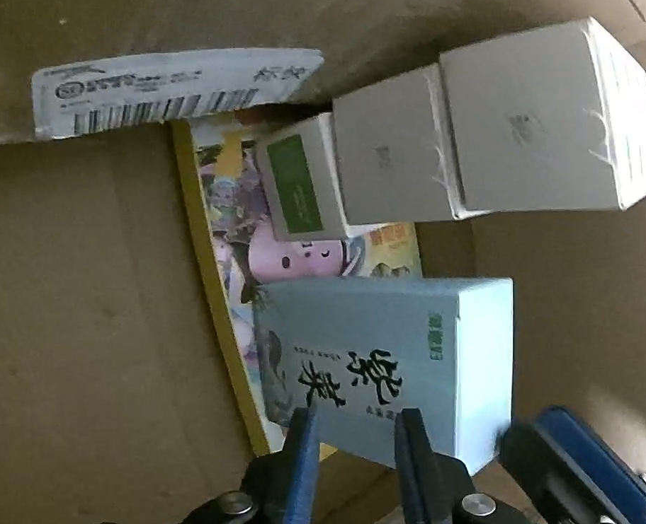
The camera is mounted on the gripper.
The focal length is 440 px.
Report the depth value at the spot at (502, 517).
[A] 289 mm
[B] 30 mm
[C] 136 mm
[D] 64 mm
[D] 64 mm
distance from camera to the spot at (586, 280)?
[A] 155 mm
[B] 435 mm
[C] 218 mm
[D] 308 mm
[C] 218 mm
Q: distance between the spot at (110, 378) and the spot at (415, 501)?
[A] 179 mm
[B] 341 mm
[A] 179 mm
